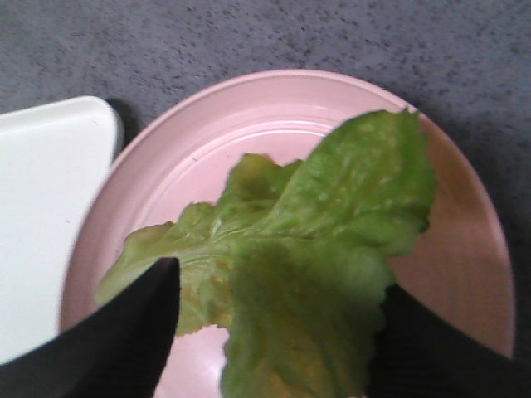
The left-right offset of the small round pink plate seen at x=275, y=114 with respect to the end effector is 0.6 cm to the right.
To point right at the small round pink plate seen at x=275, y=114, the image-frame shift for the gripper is up.
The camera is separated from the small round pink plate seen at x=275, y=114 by 20.0 cm.
